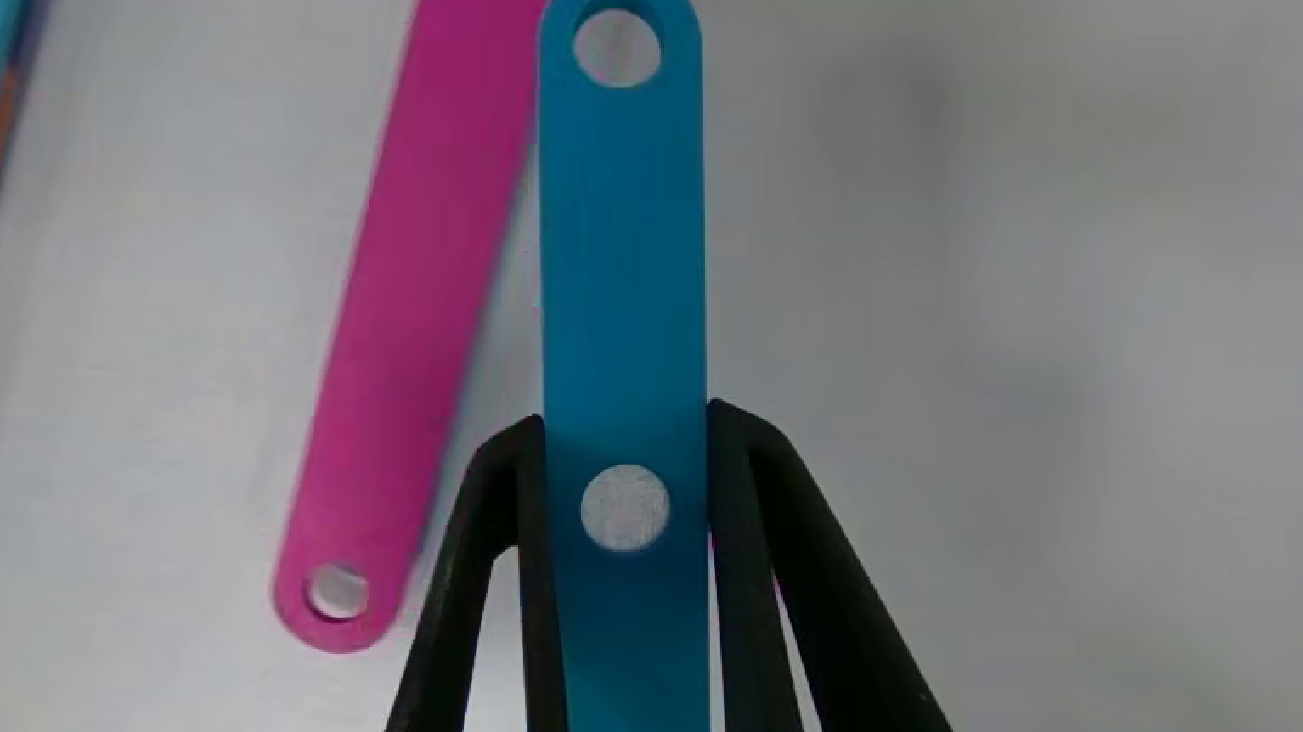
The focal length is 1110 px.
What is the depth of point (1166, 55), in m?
0.167
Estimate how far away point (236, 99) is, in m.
0.168
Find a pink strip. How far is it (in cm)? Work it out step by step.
Location: (376, 376)
Edge pixels: (359, 236), (491, 269)
Size in pixels = sqrt((491 - 359)^2 + (269 - 236)^2) = 136 px
True size: about 2.0 cm
Depth = focal length * true size / size in pixels = 1110 * 2.0 / 136 = 16.3 cm
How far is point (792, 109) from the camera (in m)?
0.168
